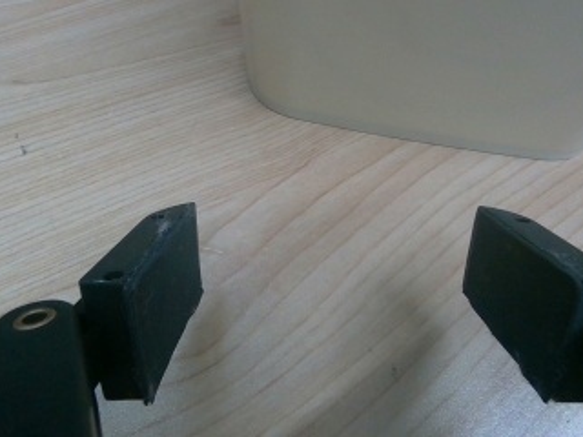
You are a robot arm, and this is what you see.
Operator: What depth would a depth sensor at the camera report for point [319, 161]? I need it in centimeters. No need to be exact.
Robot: ~14 cm
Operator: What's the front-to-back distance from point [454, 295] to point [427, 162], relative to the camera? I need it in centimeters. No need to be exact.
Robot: ~3 cm
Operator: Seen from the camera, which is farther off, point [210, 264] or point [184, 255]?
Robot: Point [210, 264]
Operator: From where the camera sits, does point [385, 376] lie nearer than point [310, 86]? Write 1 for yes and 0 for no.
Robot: 1
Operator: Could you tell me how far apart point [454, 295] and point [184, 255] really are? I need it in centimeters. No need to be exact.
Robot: ~8 cm
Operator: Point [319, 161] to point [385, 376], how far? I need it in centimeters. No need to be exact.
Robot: ~7 cm
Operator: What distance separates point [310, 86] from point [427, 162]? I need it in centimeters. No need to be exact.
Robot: ~5 cm
